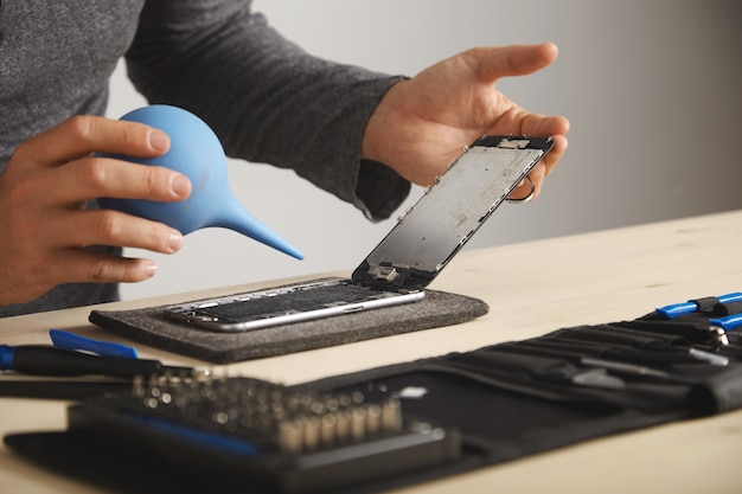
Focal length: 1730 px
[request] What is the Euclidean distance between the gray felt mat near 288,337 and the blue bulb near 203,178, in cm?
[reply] 12.2
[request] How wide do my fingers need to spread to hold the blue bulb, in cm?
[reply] 6.0
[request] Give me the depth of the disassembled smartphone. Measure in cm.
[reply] 114.1
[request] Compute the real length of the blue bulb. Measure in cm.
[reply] 13.5
